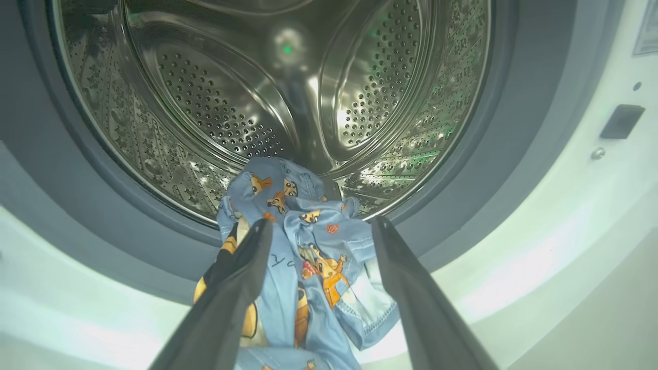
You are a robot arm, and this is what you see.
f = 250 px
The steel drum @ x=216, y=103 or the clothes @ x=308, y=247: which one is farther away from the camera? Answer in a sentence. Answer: Comparing how far the steel drum @ x=216, y=103 and the clothes @ x=308, y=247 are from the camera, the farther is the steel drum.
